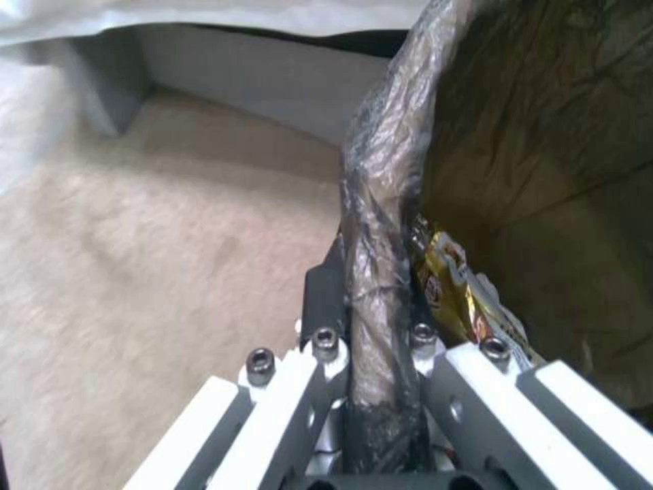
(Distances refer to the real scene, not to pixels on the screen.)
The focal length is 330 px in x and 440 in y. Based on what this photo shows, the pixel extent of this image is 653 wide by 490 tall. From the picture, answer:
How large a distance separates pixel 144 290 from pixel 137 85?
359 millimetres

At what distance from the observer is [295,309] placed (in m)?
0.526

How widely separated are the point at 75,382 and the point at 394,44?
1.924ft

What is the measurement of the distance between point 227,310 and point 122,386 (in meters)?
0.162

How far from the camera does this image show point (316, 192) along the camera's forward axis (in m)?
0.632

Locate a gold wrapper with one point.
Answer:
(456, 285)

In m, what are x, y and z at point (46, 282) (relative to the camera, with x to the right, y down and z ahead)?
(-0.451, 0.040, 0.527)

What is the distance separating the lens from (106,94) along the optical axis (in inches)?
23.81

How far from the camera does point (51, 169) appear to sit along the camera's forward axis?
64.0 centimetres

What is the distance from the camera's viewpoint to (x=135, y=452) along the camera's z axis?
425mm

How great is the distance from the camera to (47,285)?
0.525 meters

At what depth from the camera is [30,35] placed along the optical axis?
464 millimetres

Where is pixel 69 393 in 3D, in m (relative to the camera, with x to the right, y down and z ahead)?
(-0.357, 0.151, 0.454)

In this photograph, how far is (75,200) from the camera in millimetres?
606

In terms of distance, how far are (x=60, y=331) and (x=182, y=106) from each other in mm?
410

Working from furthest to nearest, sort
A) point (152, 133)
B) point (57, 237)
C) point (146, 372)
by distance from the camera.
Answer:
point (152, 133), point (57, 237), point (146, 372)

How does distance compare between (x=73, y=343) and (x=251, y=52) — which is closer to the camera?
(x=73, y=343)
